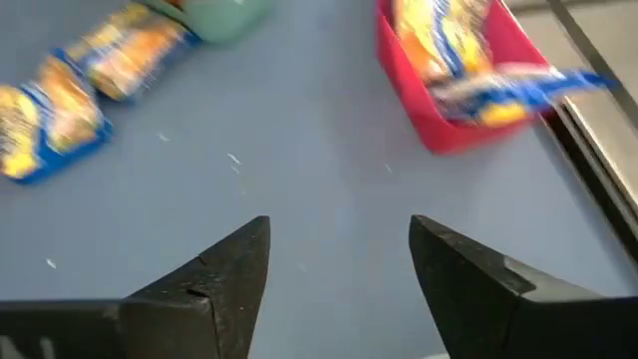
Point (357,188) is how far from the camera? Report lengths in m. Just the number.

0.334

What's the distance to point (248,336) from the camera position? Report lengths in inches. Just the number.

3.3

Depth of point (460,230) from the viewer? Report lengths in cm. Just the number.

31.3

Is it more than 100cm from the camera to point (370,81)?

no

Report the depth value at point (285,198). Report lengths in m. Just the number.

0.332

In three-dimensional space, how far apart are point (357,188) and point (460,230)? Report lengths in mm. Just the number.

106

